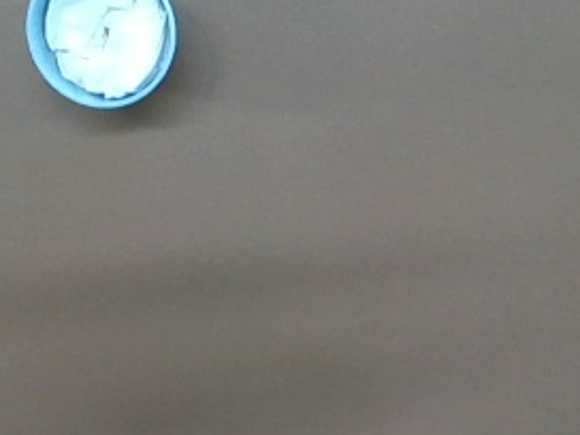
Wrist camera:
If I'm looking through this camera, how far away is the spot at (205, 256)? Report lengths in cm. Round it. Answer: 58 cm, roughly.
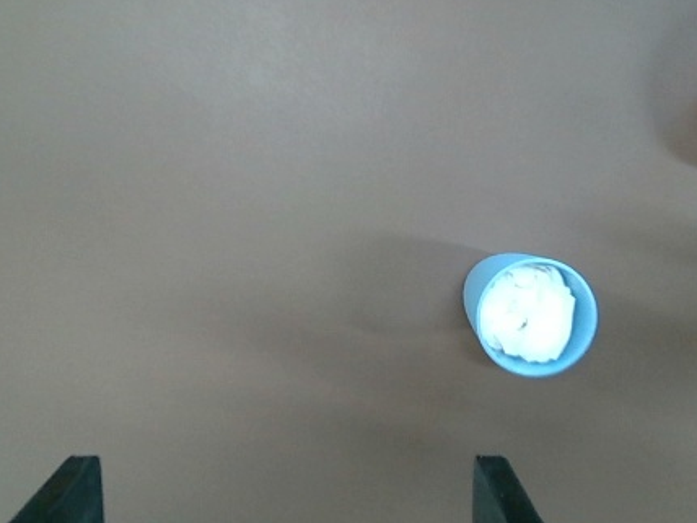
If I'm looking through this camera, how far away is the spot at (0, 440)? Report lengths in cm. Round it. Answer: 53 cm, roughly.
